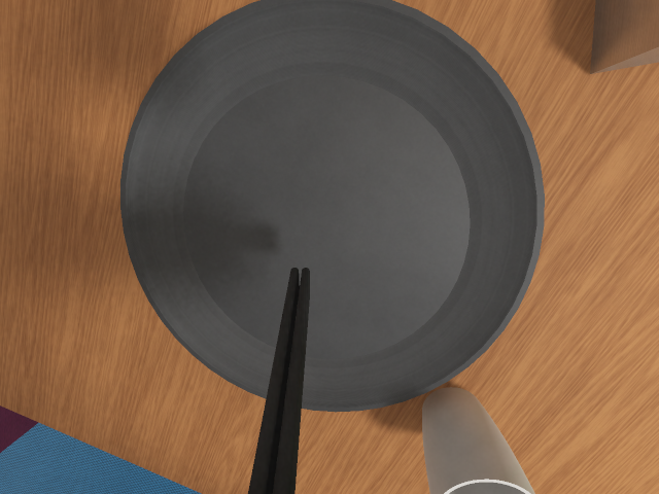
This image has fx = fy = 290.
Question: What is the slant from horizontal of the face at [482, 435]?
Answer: 87 degrees

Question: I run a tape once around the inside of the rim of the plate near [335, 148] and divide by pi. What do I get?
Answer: 206 mm

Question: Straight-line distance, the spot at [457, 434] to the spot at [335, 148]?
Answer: 156 mm

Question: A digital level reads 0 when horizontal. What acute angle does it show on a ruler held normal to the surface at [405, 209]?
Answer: 90 degrees

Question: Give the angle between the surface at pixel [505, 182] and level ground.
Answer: 27 degrees

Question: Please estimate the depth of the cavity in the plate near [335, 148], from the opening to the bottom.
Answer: 13 mm

